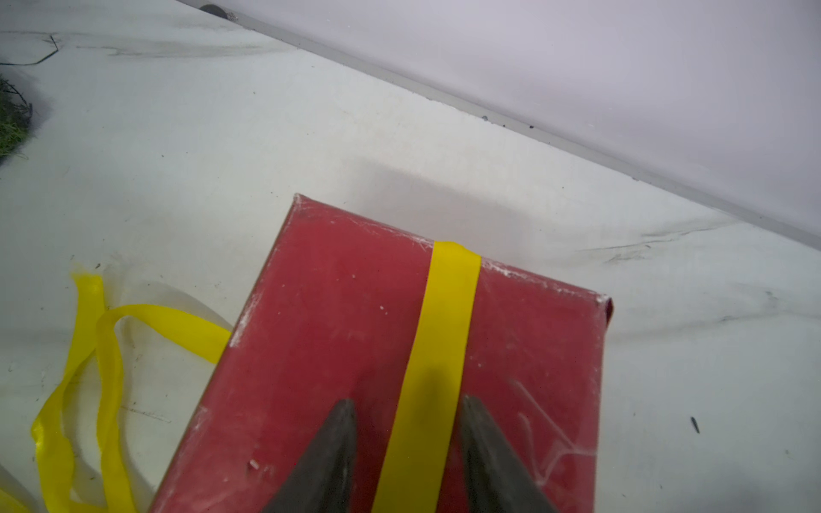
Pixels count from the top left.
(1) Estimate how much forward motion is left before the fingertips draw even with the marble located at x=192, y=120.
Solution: 18.1 cm.
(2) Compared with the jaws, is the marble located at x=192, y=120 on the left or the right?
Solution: Left.
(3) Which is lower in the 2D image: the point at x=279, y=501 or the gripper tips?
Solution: The point at x=279, y=501.
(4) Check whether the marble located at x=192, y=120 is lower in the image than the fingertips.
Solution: No.
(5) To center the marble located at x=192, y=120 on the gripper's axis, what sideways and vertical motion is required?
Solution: 17.0 cm to the left and 7.2 cm up.
